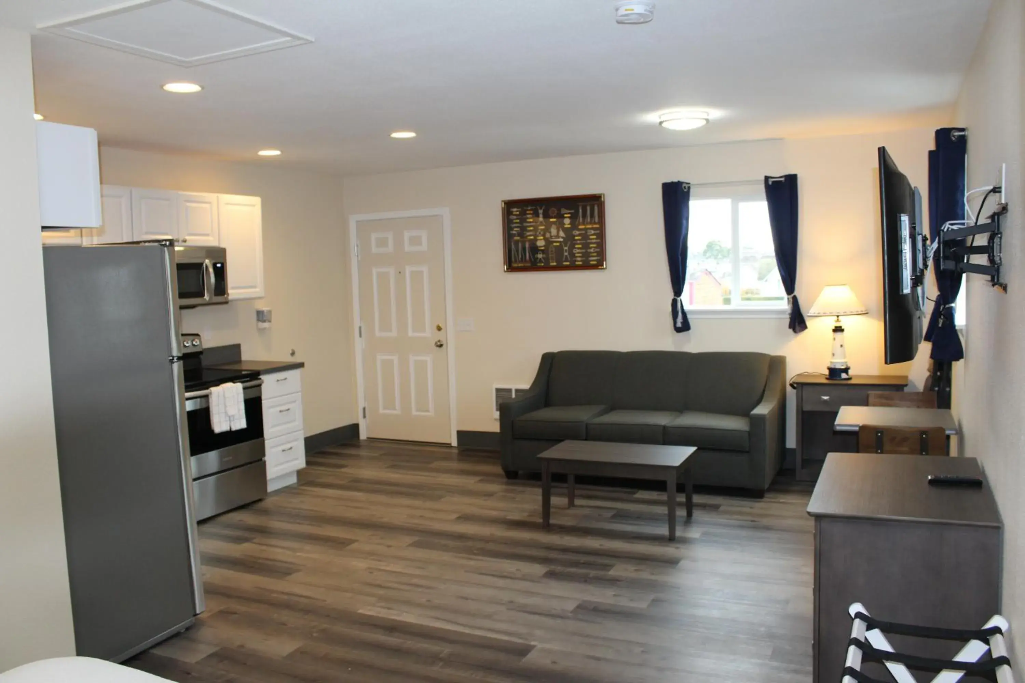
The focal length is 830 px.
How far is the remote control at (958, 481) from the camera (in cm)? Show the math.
Edges: (927, 480), (983, 482)
True span across the view ≈ 19.6 cm
Apparent span = √((983 − 927)² + (482 − 480)²) = 56 px
Depth = focal length × true span ÷ apparent span = 830 × 19.6 ÷ 56 = 290.5 cm
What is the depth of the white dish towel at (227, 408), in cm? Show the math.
Edges: (227, 382), (227, 431)
True span across the view ≈ 31.1 cm
Apparent span = 431 − 382 = 49 px
Depth = focal length × true span ÷ apparent span = 830 × 31.1 ÷ 49 = 526.8 cm
